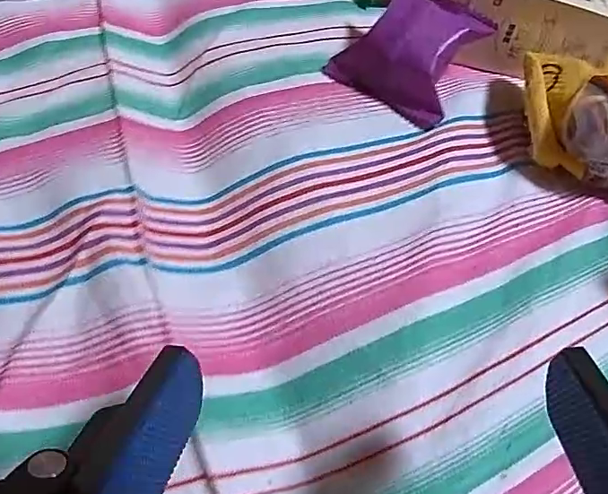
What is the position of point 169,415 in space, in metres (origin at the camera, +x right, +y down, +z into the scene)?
(-0.027, 0.034, 0.104)

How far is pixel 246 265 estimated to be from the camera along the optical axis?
19.1 centimetres

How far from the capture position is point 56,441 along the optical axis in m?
0.147

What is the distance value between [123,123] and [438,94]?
13.3cm

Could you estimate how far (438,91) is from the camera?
246 mm

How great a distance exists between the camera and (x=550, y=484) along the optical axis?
0.153 meters

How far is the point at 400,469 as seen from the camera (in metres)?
0.154

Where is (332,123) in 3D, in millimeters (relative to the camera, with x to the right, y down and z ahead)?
(11, -51, 226)

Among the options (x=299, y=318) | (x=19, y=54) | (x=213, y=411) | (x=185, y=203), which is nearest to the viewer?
(x=213, y=411)

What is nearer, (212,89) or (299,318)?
(299,318)

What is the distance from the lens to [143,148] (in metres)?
0.210

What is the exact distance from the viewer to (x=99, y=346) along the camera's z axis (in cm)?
16.4

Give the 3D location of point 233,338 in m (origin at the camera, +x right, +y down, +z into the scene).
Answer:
(-0.023, 0.030, 0.176)

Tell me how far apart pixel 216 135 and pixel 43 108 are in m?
0.079

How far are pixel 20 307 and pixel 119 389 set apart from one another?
0.046 meters

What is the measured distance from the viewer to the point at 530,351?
0.177 meters

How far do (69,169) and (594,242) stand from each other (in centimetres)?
21.3

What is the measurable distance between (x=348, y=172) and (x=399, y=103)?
0.150ft

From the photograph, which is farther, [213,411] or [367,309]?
[367,309]

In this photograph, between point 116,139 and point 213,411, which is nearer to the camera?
point 213,411

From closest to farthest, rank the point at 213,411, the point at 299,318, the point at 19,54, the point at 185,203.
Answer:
the point at 213,411 < the point at 299,318 < the point at 185,203 < the point at 19,54

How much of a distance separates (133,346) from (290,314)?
0.052 metres

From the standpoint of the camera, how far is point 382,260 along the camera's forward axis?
191mm
